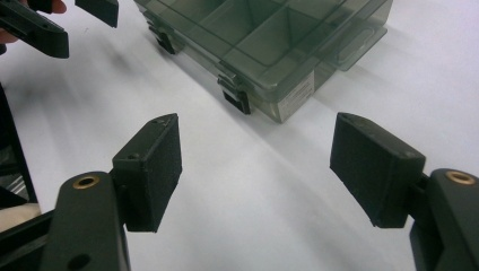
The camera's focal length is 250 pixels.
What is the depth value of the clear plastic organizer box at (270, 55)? Looks like 15.7 cm.
